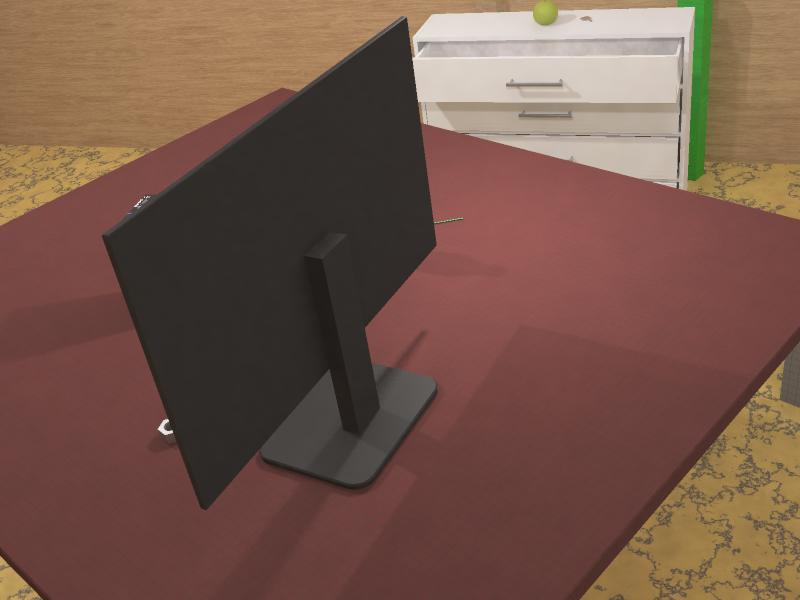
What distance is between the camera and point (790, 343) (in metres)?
1.281

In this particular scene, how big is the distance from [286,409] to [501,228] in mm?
646

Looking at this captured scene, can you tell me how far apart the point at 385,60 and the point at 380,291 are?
0.983 ft

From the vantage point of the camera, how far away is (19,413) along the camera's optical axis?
1.367 m

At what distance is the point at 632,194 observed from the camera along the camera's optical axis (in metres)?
1.648

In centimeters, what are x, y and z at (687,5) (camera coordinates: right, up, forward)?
(95.0, 97.3, 310.8)

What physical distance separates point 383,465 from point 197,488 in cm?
26.8

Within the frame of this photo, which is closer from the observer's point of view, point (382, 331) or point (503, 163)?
point (382, 331)

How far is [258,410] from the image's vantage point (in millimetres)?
1053

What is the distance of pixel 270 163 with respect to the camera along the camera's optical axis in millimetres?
994

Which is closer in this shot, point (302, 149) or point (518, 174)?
point (302, 149)

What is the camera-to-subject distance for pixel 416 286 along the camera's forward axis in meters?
1.501

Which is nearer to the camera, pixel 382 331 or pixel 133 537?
pixel 133 537

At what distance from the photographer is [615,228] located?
5.131 feet

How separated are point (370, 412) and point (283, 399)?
0.565ft

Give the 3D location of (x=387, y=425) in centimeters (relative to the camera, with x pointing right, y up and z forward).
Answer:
(-1.6, -16.3, 122.4)

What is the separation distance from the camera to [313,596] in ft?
3.370

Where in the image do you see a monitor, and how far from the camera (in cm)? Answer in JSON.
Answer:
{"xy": [284, 280], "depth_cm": 105.4}
